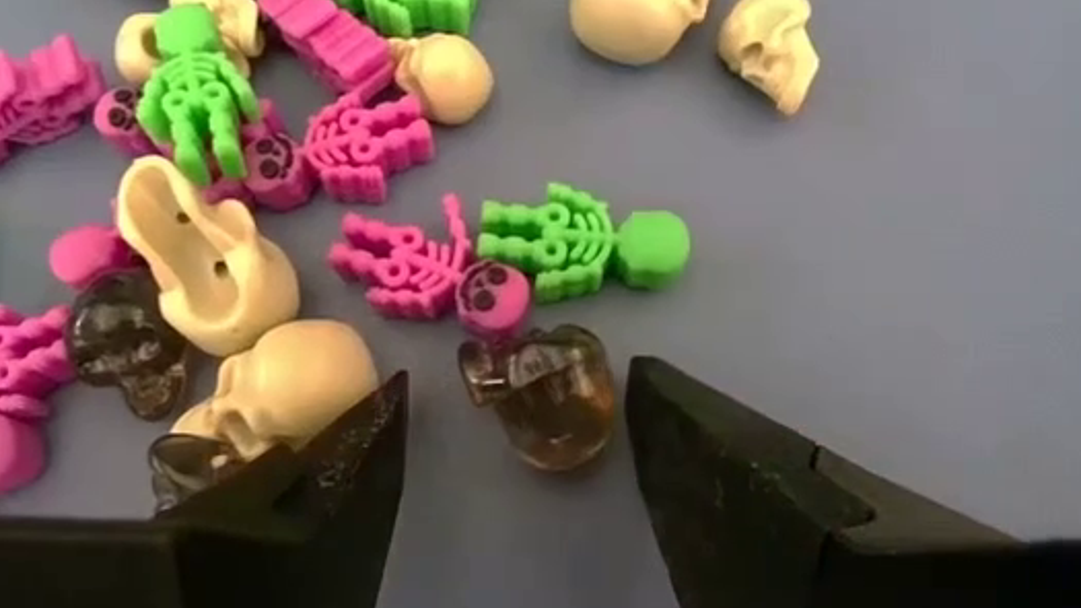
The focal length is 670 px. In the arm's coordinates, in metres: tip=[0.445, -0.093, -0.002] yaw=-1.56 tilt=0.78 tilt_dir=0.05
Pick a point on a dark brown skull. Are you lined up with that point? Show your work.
Dark brown skull: pixel (538, 394)
Spot straight below the gripper: (504, 391)
Gap right in the picture ≈ 0.005 m
Gap up in the picture ≈ -0.003 m
Picture right, in the arm's axes = (cos(yaw), sin(yaw)) = (cos(-1.56), sin(-1.56)) = (0.011, -1.000)
Picture up, in the arm's axes = (-sin(yaw), cos(yaw)) = (1.000, 0.011)
Move = gap right × picture right + gap up × picture up = 0.005 × (0.011, -1.000) + (-0.003) × (1.000, 0.011) = (-0.003, -0.005) m
New position = tip + move = (0.445, -0.093) + (-0.003, -0.005) = (0.442, -0.098) m
Distance to move = √((-0.003)² + (-0.005)²) = 0.006 m
Lined up (within 0.02 m)? 0.006 < 0.02, so yes
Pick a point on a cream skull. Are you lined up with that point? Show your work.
Cream skull: pixel (283, 388)
Spot straight below the gripper: (504, 391)
Gap right in the picture ≈ -0.032 m
Gap up in the picture ≈ -0.003 m
Picture right, in the arm's axes = (cos(yaw), sin(yaw)) = (cos(-1.56), sin(-1.56)) = (0.011, -1.000)
Picture up, in the arm's axes = (-sin(yaw), cos(yaw)) = (1.000, 0.011)
Move = gap right × picture right + gap up × picture up = -0.032 × (0.011, -1.000) + (-0.003) × (1.000, 0.011) = (-0.003, 0.032) m
New position = tip + move = (0.445, -0.093) + (-0.003, 0.032) = (0.442, -0.061) m
Distance to move = √((-0.003)² + 0.032²) = 0.032 m
Lined up (within 0.02 m)? 0.032 ≥ 0.02, so no
